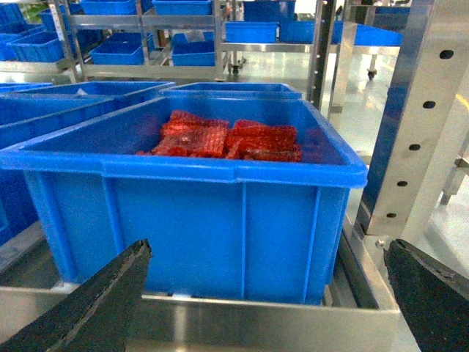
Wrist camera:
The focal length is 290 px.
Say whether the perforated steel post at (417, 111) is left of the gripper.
No.

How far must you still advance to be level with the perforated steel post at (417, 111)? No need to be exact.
0.23 m.

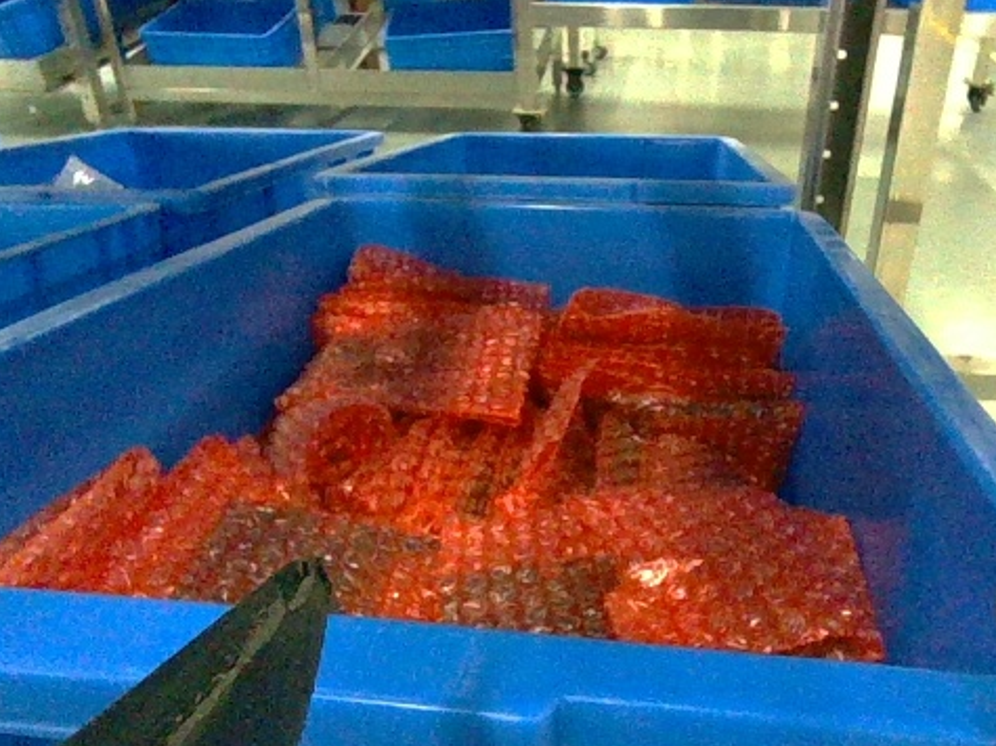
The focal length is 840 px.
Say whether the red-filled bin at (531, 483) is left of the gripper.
Yes.

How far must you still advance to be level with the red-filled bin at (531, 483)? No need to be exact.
0.21 m.

